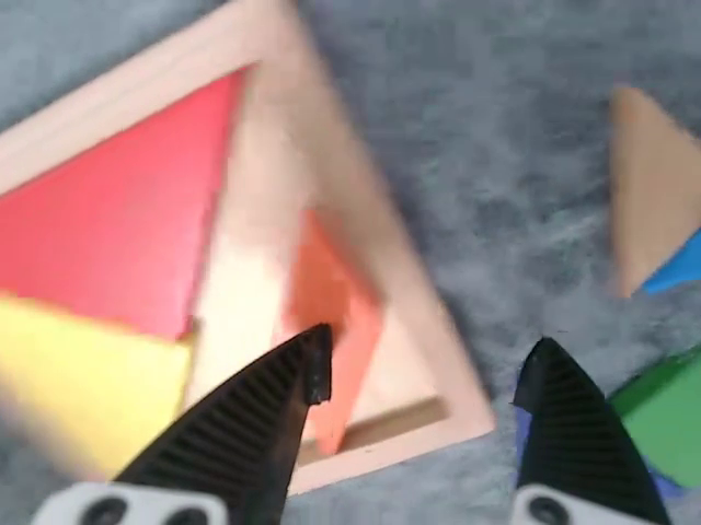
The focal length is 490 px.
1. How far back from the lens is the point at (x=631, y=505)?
The distance from the camera to the point at (x=631, y=505) is 0.076 m.
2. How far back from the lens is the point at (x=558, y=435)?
The distance from the camera to the point at (x=558, y=435) is 0.090 m.
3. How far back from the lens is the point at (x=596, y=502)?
The distance from the camera to the point at (x=596, y=502) is 0.076 m.
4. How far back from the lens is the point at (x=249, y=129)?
The distance from the camera to the point at (x=249, y=129) is 0.110 m.
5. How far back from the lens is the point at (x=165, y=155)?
The distance from the camera to the point at (x=165, y=155) is 0.113 m.
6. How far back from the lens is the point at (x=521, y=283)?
The distance from the camera to the point at (x=521, y=283) is 0.126 m.
